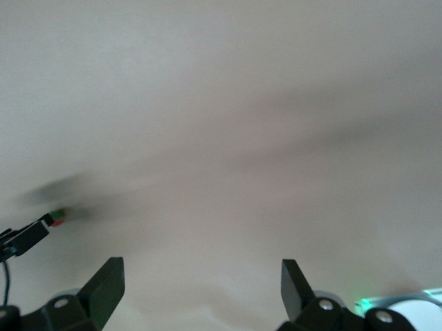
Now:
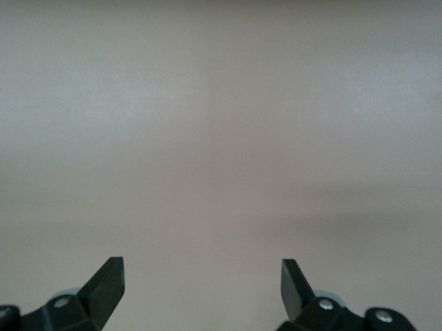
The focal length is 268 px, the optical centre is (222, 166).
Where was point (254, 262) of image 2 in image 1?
[403, 196]
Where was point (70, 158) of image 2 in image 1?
[156, 123]
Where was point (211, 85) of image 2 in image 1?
out of view
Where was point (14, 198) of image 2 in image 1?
[105, 186]
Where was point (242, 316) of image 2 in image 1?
[390, 257]
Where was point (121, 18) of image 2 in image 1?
out of view
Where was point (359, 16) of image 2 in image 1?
out of view
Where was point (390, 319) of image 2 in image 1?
on the gripper
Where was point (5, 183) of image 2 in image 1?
[91, 172]
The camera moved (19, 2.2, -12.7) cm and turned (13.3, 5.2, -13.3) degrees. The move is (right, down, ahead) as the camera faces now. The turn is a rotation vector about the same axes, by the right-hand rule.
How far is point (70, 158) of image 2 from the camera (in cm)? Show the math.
Match in image 1: (156, 123)
Lens distortion: small
Without the rotation = (156, 123) rotated by (-13.3, -5.2, 13.3) degrees = (136, 168)
Parallax in x = 136 − 70 = 66 px
Pixels from centre = 136 − 222 = -86 px
Depth = (focal length × move right − pixels from centre × move ahead) ÷ parallax = (268 × 19 − (-86) × (-12.7)) ÷ 66 = (5092 − 1092.2) ÷ 66 = 3999.8 ÷ 66 = 60.6 cm
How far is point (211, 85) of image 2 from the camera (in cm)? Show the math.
Match in image 1: out of view, so can't triangulate
Depth ≈ 56.6 cm
